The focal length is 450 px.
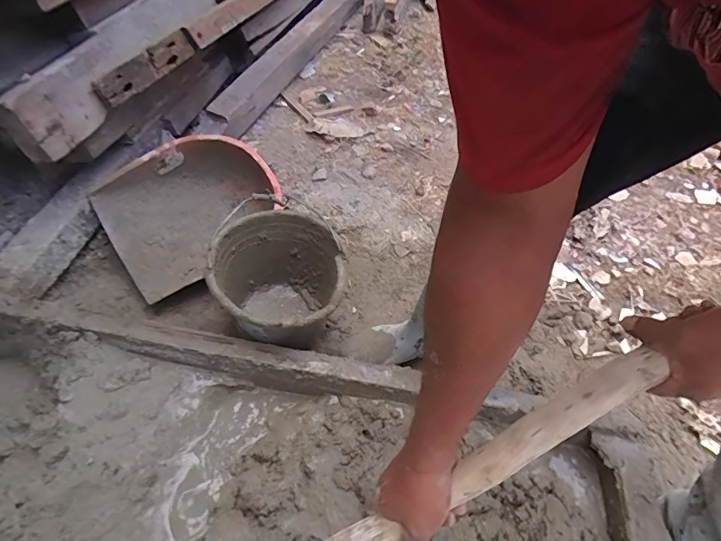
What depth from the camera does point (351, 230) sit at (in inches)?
51.23

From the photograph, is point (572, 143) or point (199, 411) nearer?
point (572, 143)

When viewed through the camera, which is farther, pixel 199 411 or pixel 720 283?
pixel 720 283

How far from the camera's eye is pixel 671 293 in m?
1.279

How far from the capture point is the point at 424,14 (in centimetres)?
242.8

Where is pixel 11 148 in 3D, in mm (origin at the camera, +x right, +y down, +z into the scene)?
(-884, -308, 1140)

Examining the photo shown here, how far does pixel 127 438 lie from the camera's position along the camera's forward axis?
75.9 cm

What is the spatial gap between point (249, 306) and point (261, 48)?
44.86 inches

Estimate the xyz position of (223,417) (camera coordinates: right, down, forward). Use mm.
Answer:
(-260, 278, 853)

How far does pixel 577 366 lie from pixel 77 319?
43.57 inches

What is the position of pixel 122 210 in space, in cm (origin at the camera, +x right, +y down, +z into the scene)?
(-60.8, -15.2, 114.7)

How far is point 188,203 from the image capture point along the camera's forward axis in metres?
1.221

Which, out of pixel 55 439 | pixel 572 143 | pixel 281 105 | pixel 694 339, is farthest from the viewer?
pixel 281 105

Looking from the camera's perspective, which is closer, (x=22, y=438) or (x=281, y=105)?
(x=22, y=438)

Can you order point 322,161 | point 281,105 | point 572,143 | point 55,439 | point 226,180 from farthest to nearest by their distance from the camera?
point 281,105
point 322,161
point 226,180
point 55,439
point 572,143

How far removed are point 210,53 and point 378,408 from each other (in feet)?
4.548

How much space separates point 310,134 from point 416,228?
0.538 m

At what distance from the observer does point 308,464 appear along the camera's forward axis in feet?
2.460

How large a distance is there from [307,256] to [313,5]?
4.793 ft

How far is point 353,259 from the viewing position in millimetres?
1229

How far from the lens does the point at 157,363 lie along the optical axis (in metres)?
0.859

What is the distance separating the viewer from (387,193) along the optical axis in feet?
4.723

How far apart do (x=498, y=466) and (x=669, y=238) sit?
4.414ft
